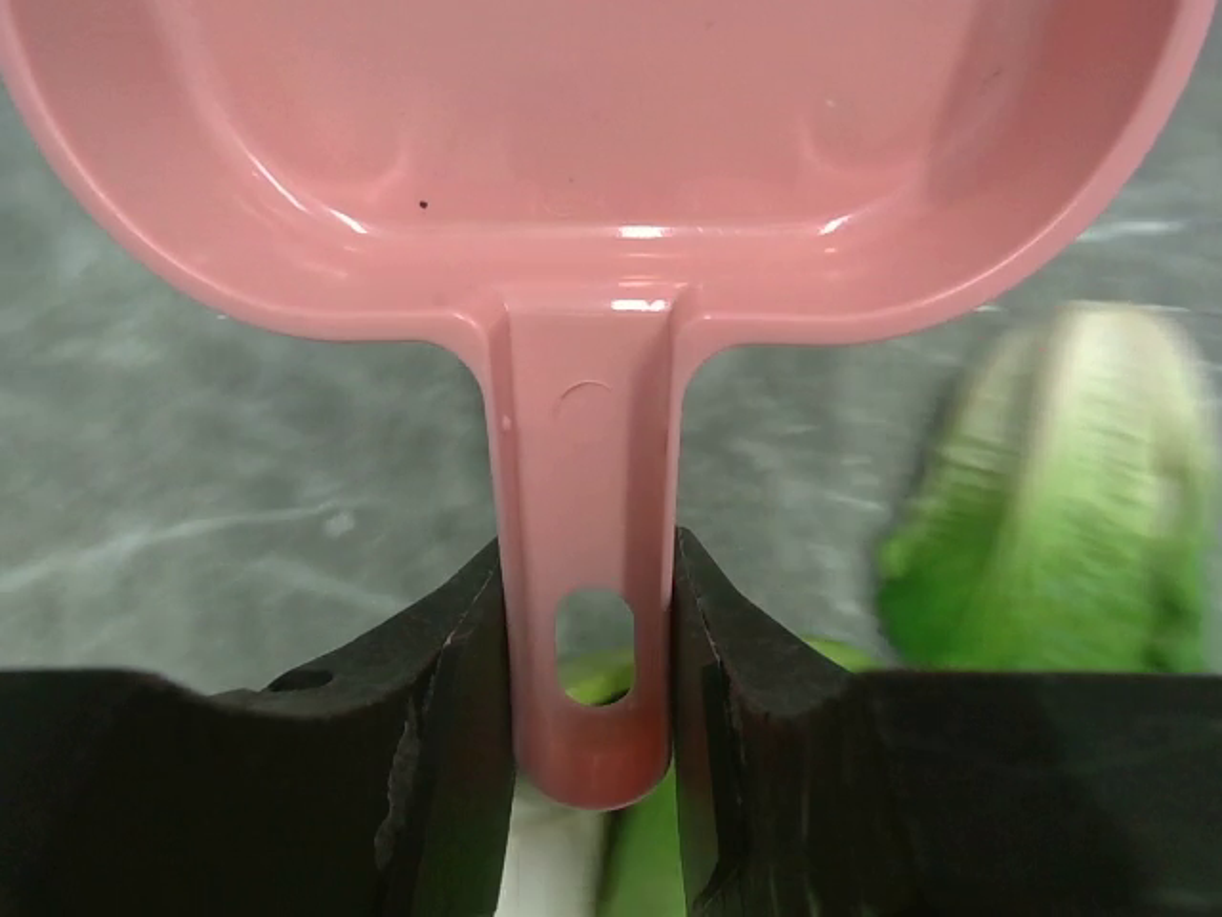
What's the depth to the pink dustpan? 4.7 inches
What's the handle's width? 1.0 inches
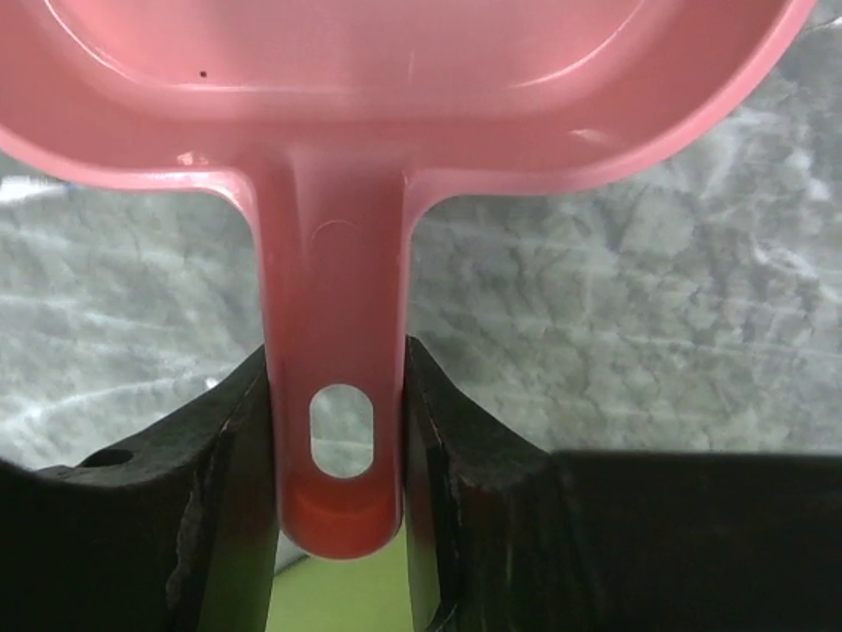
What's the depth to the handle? 4.2 inches
